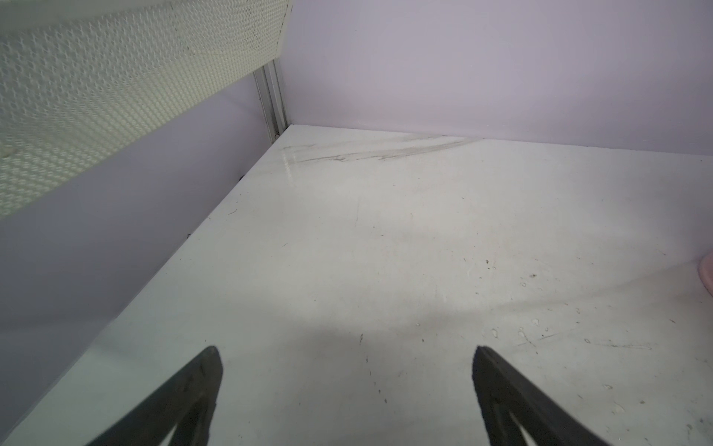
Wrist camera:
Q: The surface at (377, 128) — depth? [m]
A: Close to 0.443 metres.
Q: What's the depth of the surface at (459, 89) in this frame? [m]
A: It's roughly 0.370 metres from the lens.
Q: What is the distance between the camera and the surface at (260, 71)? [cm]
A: Looks like 40.6 centimetres.
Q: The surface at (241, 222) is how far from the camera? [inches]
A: Around 11.0 inches.
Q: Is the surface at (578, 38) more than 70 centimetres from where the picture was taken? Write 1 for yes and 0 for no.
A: 0
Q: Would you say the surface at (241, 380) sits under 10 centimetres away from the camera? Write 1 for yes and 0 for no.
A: 0
